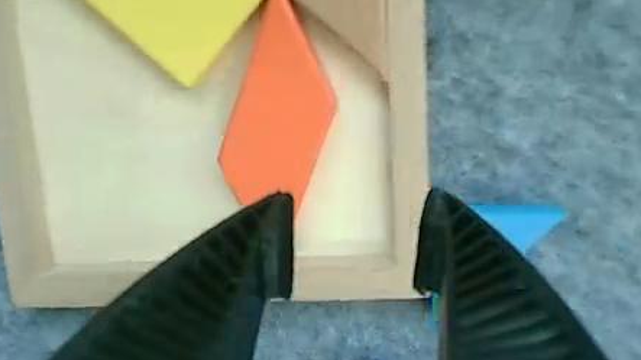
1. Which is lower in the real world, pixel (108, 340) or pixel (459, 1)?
Of pixel (108, 340) and pixel (459, 1), pixel (459, 1) is lower.
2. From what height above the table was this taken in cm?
The lens's height over the table is 16.8 centimetres.
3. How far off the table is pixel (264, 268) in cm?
Relative to the table, the height of pixel (264, 268) is 6.6 centimetres.
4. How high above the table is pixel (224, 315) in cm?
Measured up from the table, pixel (224, 315) is at 8.6 centimetres.
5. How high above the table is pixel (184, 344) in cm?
Pixel (184, 344) is 9.3 centimetres above the table.
